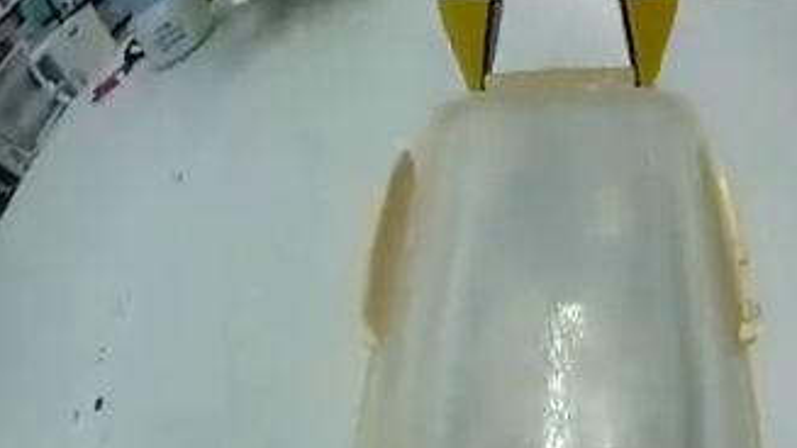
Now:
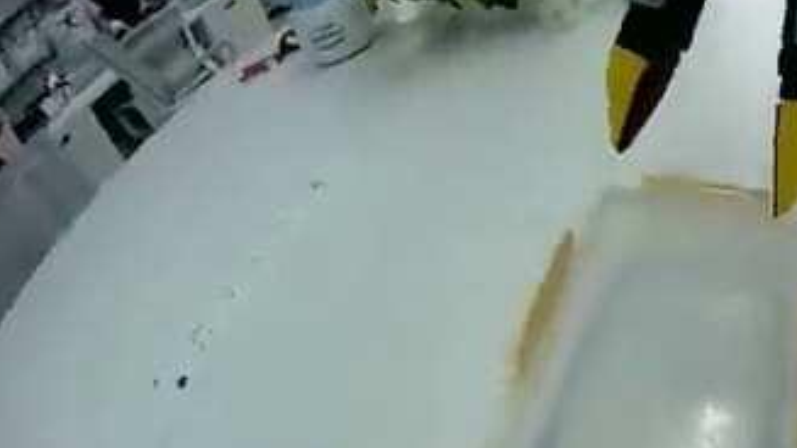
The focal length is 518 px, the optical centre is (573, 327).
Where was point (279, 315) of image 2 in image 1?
[170, 311]
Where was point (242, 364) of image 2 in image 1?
[148, 368]
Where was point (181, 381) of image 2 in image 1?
[98, 403]
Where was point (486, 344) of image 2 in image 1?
[362, 281]
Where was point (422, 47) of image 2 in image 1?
[261, 23]
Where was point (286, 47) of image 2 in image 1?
[131, 57]
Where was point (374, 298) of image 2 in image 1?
[252, 267]
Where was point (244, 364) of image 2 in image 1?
[150, 367]
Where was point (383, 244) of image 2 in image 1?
[252, 215]
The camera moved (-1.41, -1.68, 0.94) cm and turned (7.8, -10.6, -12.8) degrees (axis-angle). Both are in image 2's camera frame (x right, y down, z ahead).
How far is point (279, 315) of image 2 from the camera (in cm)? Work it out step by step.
Same point in image 1: (170, 311)
Lens distortion: too large to triangulate
Estimated depth ≈ 32.1 cm
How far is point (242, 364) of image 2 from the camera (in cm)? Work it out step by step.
Same point in image 1: (148, 368)
Lens distortion: too large to triangulate
Estimated depth ≈ 29.9 cm
